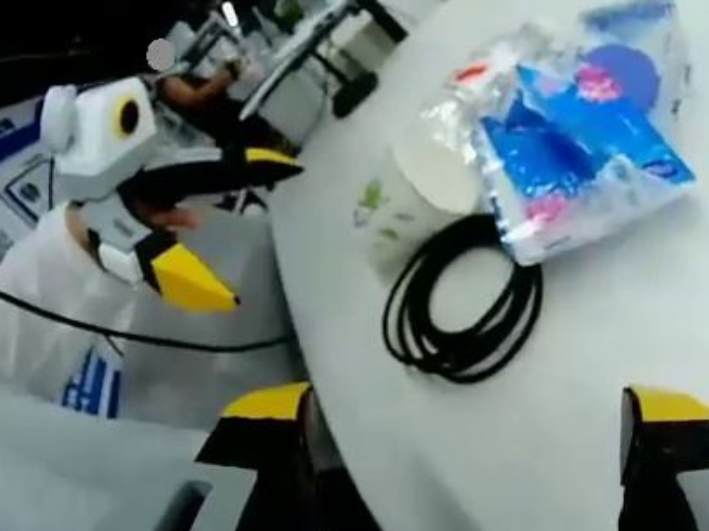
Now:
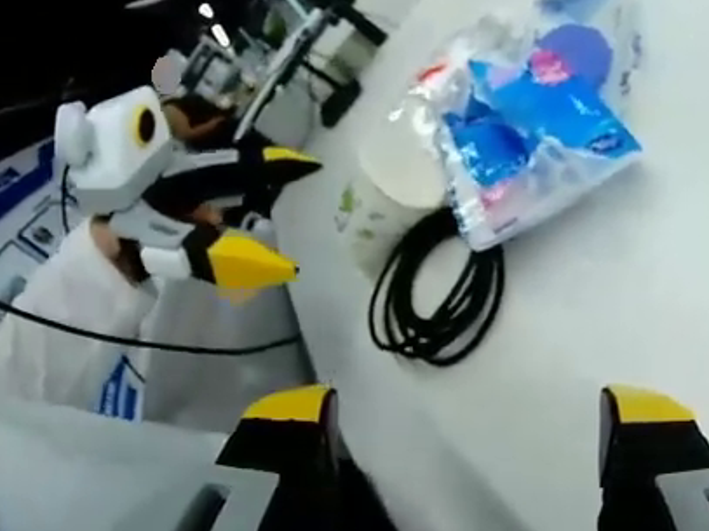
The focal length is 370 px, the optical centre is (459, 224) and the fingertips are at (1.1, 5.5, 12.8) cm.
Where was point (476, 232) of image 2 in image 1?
[522, 245]
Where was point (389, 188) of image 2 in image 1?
[422, 188]
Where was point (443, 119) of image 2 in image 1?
[481, 123]
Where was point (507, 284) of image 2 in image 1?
[545, 304]
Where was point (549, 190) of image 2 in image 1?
[609, 210]
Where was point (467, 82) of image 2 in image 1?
[513, 87]
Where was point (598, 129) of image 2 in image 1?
[652, 154]
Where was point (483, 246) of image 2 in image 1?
[530, 261]
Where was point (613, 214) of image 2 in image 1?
[660, 242]
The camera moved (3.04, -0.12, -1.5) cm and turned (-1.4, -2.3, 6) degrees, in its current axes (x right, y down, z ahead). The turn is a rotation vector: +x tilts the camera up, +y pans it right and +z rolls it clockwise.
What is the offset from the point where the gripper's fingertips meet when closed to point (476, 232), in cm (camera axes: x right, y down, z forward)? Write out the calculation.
Same point in image 1: (522, 245)
Lens distortion: small
Without the rotation = (522, 245) rotated by (1.4, 2.3, -6) degrees = (539, 229)
Shift in x = 539 - 476 = 63 px
Pixels from centre = 539 - 459 = 80 px
Depth = (focal length * move right - pixels from centre * move ahead) / shift = (370 * 3.04 - 80 * (-1.5)) / 63 = (1124.8 - (-120)) / 63 = 1244.8 / 63 = 19.8 cm
Right of the camera = (x - centre x) * depth / focal length = (476 - 459) * 19.8 / 370 = 0.9 cm
Down from the camera = (y - centre y) * depth / focal length = (232 - 224) * 19.8 / 370 = 0.4 cm
Offset = (right, down, depth) - fingertips = (0.9, 0.4, 19.8) - (1.1, 5.5, 12.8) = (-0.2, -5.1, 7.0) cm
If I closed now, would that point be between the fingertips? no
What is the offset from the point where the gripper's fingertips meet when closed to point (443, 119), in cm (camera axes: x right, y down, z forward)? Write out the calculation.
Same point in image 1: (481, 123)
Lens distortion: small
Without the rotation = (481, 123) rotated by (1.4, 2.3, -6) degrees = (485, 110)
Shift in x = 485 - 443 = 42 px
Pixels from centre = 485 - 459 = 26 px
Depth = (focal length * move right - pixels from centre * move ahead) / shift = (370 * 3.04 - 26 * (-1.5)) / 42 = (1124.8 - (-39)) / 42 = 1163.8 / 42 = 27.7 cm
Right of the camera ~ -1.2 cm
Down from the camera ~ -8.1 cm
Offset = (right, down, depth) - fingertips = (-1.2, -8.1, 27.7) - (1.1, 5.5, 12.8) = (-2.3, -13.6, 14.9) cm
If I closed now, would that point be between the fingertips? no
